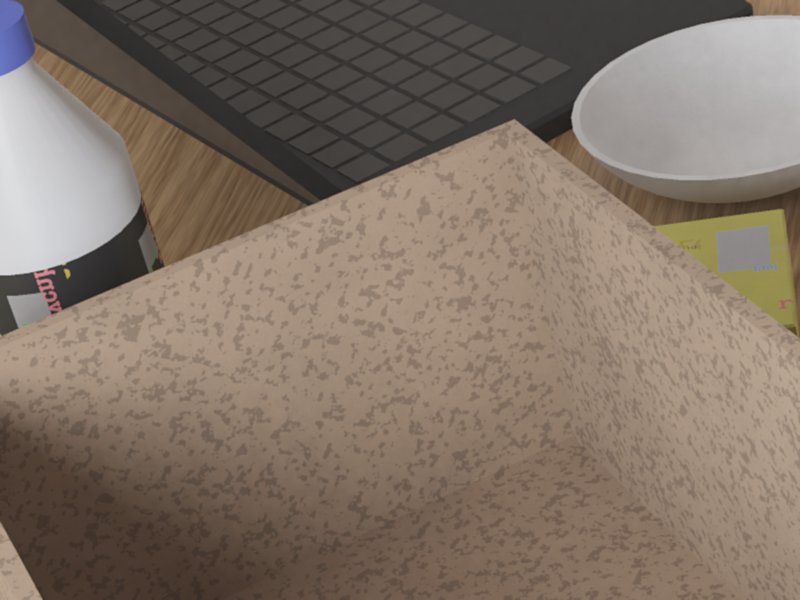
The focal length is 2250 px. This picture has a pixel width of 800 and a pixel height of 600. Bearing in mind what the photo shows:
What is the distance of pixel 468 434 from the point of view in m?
0.726

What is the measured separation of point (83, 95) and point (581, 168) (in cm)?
27.4

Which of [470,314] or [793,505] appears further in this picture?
[470,314]

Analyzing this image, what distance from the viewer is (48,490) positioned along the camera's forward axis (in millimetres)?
668

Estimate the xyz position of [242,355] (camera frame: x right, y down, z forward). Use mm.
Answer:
(-47, 17, 677)

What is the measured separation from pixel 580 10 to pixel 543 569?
0.365 meters

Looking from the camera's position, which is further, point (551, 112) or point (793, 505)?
point (551, 112)

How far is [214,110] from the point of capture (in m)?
0.822

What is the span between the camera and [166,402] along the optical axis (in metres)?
0.673

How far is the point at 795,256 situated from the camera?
81.1 centimetres

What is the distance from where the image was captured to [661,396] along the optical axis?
2.141 feet

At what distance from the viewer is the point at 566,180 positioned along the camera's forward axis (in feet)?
2.141

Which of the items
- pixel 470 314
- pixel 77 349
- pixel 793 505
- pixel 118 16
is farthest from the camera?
pixel 118 16

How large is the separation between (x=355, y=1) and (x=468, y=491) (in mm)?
376

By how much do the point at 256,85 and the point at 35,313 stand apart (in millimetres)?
306

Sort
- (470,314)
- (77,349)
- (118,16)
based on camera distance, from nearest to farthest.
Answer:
(77,349), (470,314), (118,16)

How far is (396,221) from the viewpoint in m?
0.680

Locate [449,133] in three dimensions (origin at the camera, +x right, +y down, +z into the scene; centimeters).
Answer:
(2.0, -6.8, 91.8)

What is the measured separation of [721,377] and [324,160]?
346 mm

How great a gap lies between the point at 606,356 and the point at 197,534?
13.8 centimetres

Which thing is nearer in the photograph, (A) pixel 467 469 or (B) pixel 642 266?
(B) pixel 642 266

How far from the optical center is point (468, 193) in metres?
0.687

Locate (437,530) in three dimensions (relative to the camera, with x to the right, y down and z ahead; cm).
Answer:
(1.2, 7.4, 71.9)
